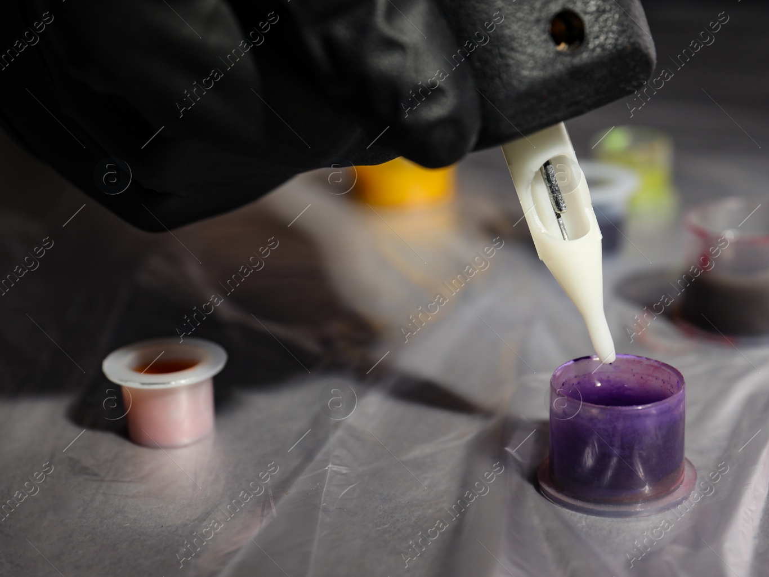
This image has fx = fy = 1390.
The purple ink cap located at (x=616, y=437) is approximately 0.7 inches in width.
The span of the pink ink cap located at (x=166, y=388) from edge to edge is 0.5 inches.
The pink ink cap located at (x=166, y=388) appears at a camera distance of 6.6 inches.
